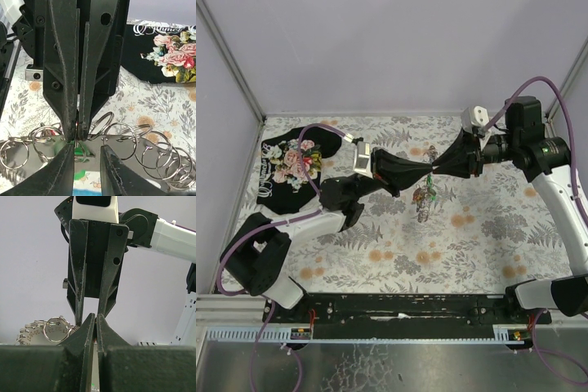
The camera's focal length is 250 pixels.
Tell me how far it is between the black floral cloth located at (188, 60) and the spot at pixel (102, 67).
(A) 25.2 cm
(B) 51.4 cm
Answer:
B
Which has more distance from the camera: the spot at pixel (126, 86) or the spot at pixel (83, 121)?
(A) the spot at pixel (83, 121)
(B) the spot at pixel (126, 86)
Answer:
B
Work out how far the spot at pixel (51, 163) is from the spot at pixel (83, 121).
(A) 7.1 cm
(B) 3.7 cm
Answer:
B
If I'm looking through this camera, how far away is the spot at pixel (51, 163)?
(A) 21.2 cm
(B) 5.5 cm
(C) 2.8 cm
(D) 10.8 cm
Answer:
D
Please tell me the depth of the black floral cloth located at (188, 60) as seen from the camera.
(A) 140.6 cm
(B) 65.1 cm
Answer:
B
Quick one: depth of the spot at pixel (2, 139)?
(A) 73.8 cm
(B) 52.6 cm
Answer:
B
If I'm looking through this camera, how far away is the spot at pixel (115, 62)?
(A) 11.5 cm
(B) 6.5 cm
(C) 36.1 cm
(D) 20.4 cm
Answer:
D
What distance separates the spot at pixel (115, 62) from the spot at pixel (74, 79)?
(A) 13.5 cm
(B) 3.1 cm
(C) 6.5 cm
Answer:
C
